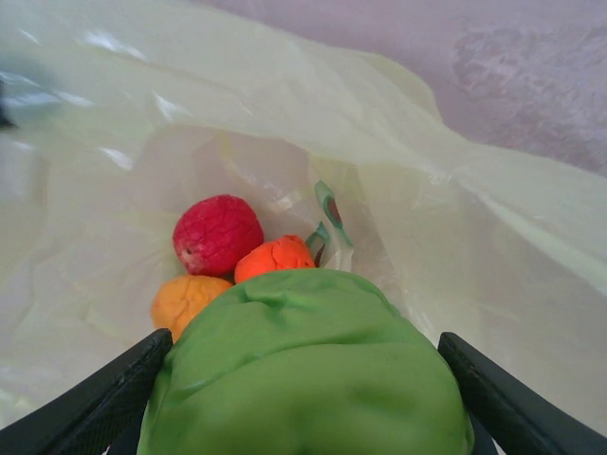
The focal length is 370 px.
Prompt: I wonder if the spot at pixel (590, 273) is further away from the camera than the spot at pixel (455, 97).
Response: No

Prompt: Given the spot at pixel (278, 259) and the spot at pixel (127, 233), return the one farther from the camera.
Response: The spot at pixel (127, 233)

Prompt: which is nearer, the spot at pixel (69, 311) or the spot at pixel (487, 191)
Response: The spot at pixel (487, 191)

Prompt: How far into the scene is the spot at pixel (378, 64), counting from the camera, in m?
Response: 0.37 m

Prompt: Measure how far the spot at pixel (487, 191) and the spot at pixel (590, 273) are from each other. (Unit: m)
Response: 0.09 m

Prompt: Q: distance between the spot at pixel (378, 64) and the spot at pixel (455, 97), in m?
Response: 0.09 m

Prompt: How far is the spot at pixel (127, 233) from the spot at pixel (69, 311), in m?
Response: 0.09 m

